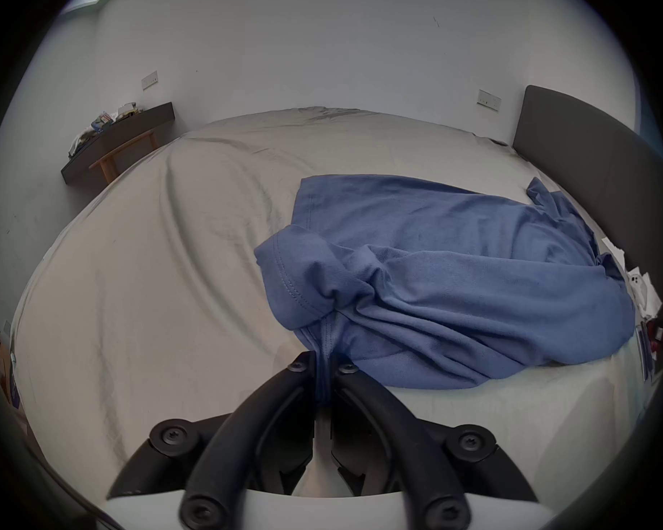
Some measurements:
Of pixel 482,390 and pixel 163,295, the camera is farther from pixel 163,295.
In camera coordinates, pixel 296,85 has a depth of 0.827 m.
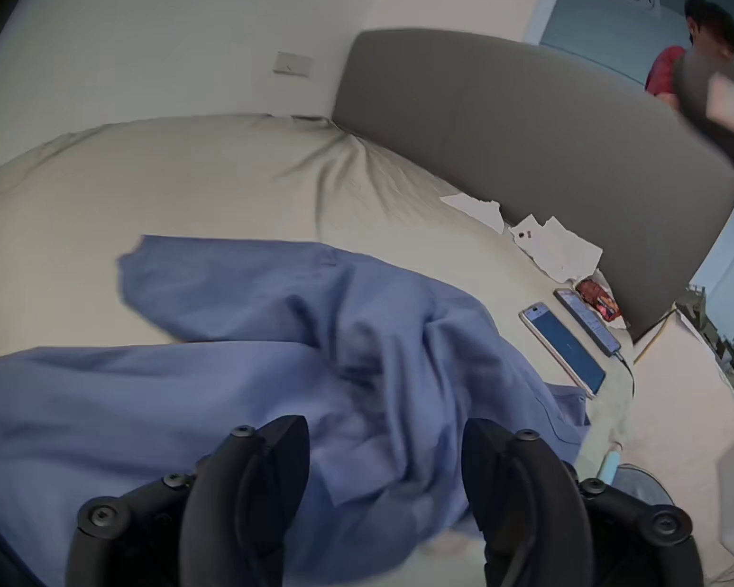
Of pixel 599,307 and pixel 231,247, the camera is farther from pixel 599,307.
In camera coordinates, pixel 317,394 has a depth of 0.173 m.
